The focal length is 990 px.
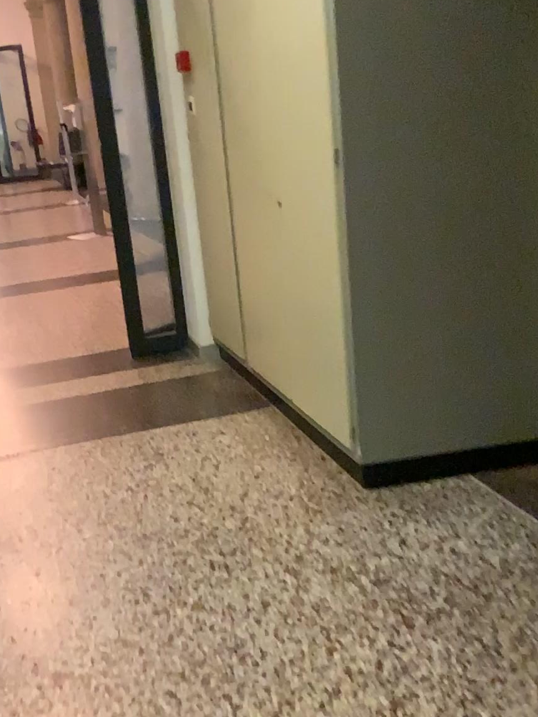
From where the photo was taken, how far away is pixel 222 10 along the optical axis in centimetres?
411

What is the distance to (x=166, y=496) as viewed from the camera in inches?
143

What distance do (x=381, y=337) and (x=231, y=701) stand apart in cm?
142

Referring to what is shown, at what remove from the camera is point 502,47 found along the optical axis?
317 cm

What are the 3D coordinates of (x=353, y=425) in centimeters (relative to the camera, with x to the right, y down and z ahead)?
(29, 23, 342)

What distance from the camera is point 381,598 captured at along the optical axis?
2780 millimetres

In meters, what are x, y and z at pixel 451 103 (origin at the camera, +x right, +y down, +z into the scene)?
(0.56, -0.79, 3.19)

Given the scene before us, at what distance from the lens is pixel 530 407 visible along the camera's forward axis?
11.5 ft

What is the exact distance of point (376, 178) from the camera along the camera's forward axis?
3207 mm

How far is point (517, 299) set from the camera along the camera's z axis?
3.40 meters

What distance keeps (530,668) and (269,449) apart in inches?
70.1

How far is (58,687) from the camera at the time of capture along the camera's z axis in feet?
8.12

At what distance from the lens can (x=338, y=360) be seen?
3.41 metres

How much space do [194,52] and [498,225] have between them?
1958 millimetres

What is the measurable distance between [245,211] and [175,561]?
171cm

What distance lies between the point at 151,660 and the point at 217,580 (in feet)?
1.47

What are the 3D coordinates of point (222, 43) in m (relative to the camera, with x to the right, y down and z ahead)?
(-0.20, -1.29, 4.17)
